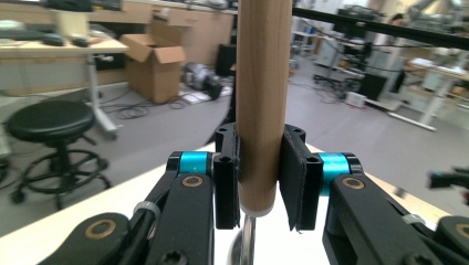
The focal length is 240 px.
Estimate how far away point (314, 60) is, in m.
5.12
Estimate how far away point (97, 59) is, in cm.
229.2
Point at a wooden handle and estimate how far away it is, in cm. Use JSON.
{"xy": [264, 14], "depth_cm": 7.7}
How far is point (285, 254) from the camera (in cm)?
39.5
